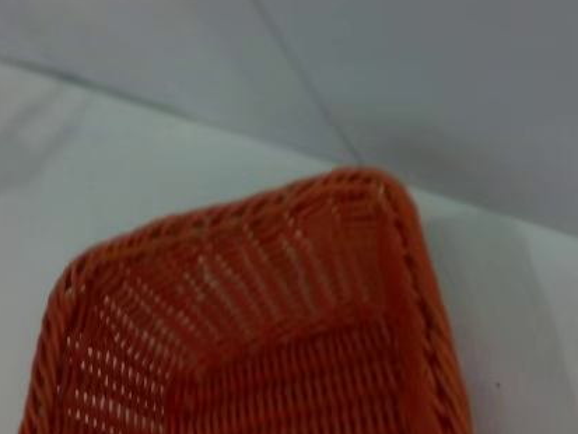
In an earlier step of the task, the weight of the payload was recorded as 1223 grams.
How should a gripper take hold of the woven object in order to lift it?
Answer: Gently, by the rim
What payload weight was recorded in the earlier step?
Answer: The recorded payload weight was 1223 grams.
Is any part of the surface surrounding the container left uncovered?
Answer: Yes, part of the surrounding surface is uncovered.
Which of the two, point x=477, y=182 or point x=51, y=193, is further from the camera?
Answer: point x=51, y=193
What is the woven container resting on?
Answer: The woven container is resting on a white surface.
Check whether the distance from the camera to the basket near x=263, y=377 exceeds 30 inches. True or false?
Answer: false
